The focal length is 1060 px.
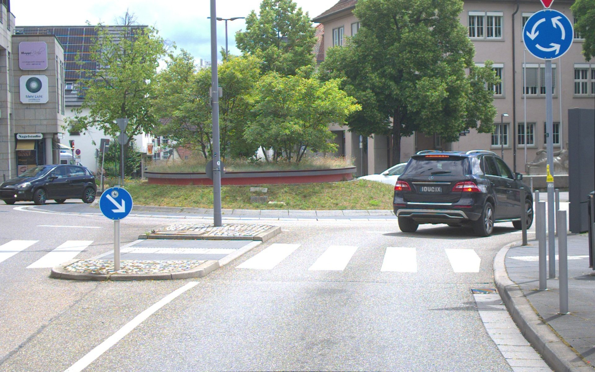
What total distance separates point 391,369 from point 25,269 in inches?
321

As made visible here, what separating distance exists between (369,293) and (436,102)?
4245cm

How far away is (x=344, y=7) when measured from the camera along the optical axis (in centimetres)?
7759

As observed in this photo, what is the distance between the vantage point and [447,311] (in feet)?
35.7

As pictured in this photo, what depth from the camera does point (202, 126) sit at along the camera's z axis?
109 ft

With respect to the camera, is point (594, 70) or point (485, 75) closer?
point (485, 75)

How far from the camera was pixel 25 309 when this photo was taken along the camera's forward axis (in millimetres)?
10944

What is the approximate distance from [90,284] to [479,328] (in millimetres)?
4974

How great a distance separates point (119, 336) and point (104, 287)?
322cm

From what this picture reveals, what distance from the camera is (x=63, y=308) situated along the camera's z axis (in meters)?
10.8

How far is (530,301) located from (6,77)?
49.7 meters

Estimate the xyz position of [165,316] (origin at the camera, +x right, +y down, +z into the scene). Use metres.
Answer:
(-1.26, 1.29, 10.30)

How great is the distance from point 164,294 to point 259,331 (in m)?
2.43

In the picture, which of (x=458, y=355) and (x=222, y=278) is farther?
(x=222, y=278)

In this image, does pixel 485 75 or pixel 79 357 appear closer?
pixel 79 357

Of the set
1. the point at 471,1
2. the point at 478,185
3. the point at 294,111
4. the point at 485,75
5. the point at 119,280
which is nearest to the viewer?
the point at 119,280

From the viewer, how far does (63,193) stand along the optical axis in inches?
1527

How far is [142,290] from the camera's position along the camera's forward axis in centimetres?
1213

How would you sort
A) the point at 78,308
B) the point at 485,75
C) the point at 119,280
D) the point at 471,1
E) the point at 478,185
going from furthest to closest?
the point at 471,1 → the point at 485,75 → the point at 478,185 → the point at 119,280 → the point at 78,308

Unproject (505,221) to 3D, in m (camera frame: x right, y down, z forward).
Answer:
(4.41, 0.82, 22.34)

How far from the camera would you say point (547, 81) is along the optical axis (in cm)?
6840

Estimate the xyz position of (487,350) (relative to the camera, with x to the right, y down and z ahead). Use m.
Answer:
(1.57, 1.37, 8.72)

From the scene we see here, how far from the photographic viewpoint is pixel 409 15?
58242 millimetres
